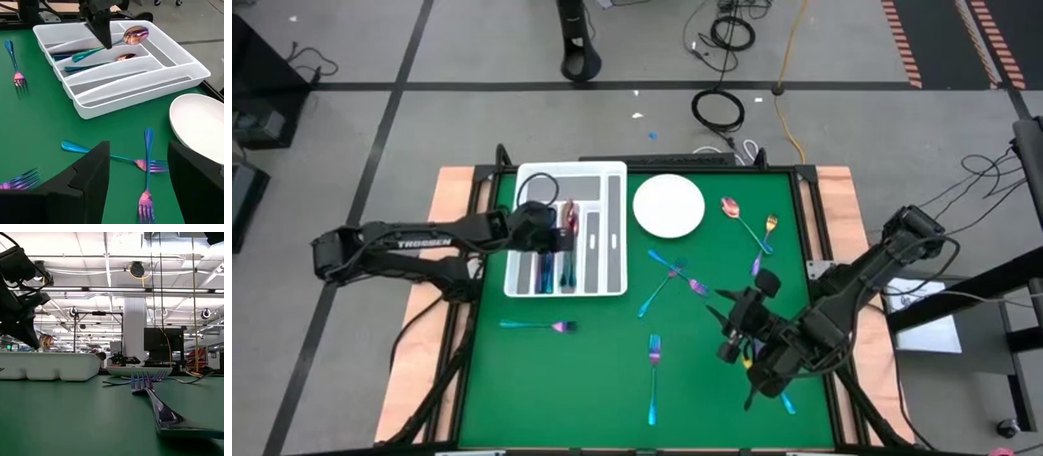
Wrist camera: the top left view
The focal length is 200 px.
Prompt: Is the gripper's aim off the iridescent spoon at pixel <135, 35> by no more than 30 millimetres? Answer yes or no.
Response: no

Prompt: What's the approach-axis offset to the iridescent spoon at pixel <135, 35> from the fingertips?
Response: 39.0 centimetres

